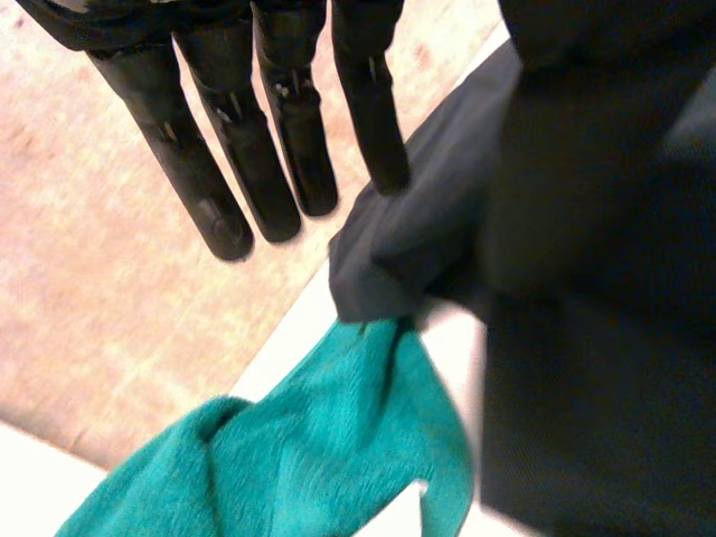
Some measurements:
* **camera range to point (169, 450):** 23.3 cm
* **farther target (point (188, 229), point (434, 429)):** point (188, 229)
* **point (186, 365) distance from lens:** 64.0 cm
* **range point (355, 179) to point (471, 519):** 56.3 cm
* **shallower of point (471, 519) and point (355, 179):** point (471, 519)
* **sensor-to-point (115, 279) distance:** 60.0 cm
